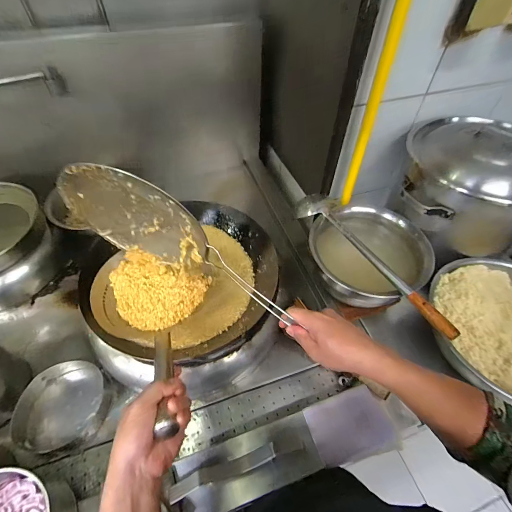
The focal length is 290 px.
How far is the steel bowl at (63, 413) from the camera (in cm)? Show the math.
Endpoints: (11, 416), (105, 416)
Real span ≈ 21.9 cm
Span in pixels = 105 − 11 = 94 px
Distance = focal length × real span / span in pixels = 290 × 21.9 / 94 = 67.6 cm
